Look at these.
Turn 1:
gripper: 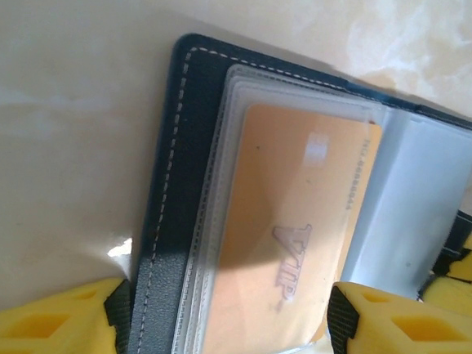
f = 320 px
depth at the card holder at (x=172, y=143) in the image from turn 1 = 8cm
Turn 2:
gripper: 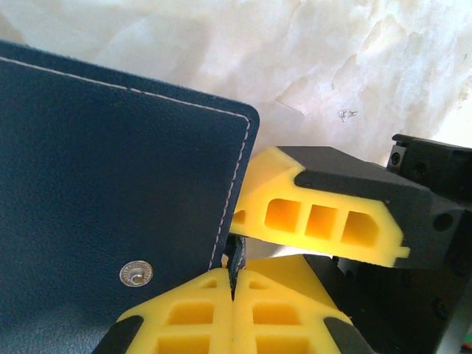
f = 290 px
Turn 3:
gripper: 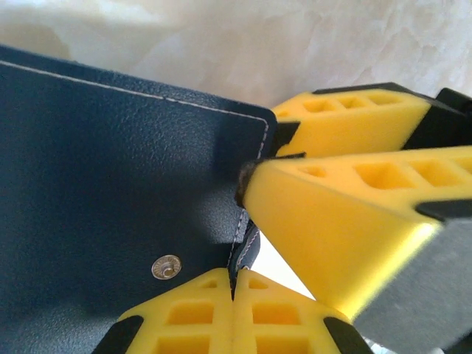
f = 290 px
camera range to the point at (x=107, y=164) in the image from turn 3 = 7cm
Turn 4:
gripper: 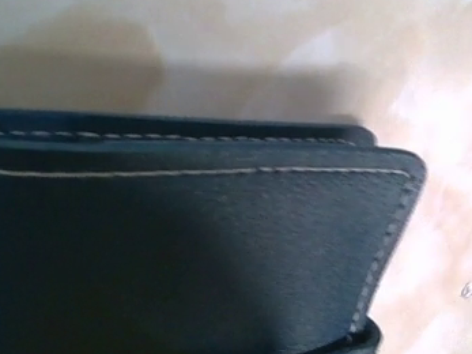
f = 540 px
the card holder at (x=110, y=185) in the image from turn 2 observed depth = 7cm
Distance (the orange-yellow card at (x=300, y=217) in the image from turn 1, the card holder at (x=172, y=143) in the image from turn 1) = 5cm
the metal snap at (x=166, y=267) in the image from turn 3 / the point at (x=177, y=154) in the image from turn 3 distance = 4cm
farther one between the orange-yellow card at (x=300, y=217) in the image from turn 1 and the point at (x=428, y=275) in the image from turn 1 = the point at (x=428, y=275) in the image from turn 1
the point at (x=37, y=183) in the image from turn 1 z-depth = 7cm
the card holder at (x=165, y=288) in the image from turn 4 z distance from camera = 7cm
